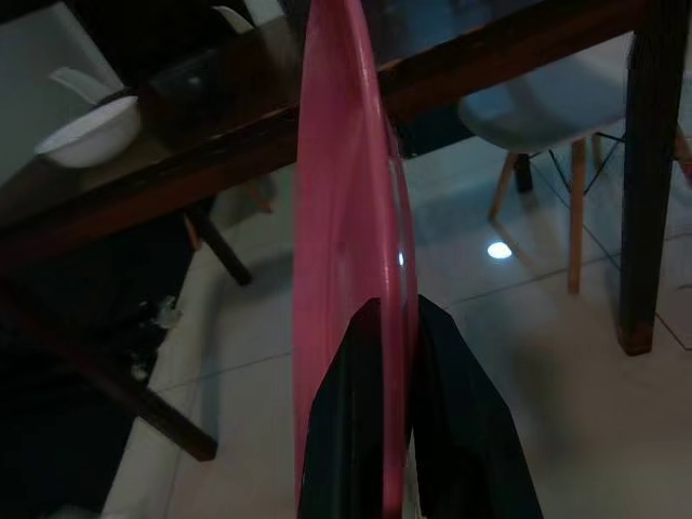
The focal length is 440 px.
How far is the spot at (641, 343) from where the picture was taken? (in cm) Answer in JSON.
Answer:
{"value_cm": 80.3}
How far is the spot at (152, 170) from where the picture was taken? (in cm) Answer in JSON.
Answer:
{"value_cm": 54.9}
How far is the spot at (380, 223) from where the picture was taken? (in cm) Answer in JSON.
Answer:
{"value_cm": 7.1}
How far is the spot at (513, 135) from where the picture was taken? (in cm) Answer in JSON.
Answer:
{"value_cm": 83.1}
